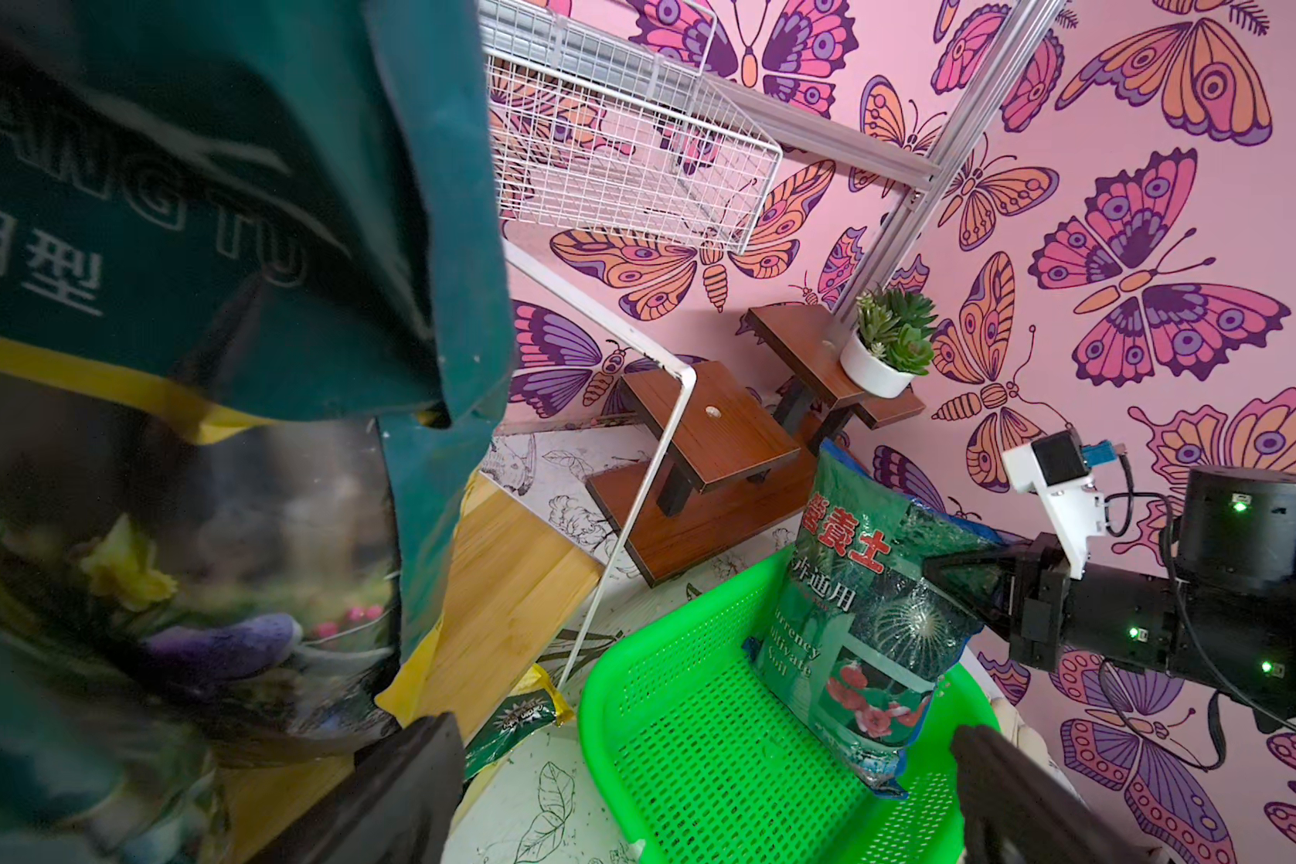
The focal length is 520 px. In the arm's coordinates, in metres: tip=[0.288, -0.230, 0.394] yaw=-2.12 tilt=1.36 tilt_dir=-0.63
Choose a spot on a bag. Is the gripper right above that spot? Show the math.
Bag: at (866, 635)
Going straight down, the gripper lands: below the picture
Gap right in the picture ≈ 0.235 m
Gap up in the picture ≈ 0.210 m
Picture right, in the arm's axes = (cos(yaw), sin(yaw)) = (cos(-2.12), sin(-2.12)) = (-0.522, -0.853)
Picture up, in the arm's axes = (-sin(yaw), cos(yaw)) = (0.853, -0.522)
Move = gap right × picture right + gap up × picture up = 0.235 × (-0.522, -0.853) + 0.210 × (0.853, -0.522) = (0.056, -0.310) m
Goal = tip + move = (0.288, -0.230) + (0.056, -0.310) = (0.344, -0.540) m
Distance to move = √(0.056² + (-0.310)²) = 0.315 m
Lined up (within 0.02 m)? 0.315 ≥ 0.02, so no
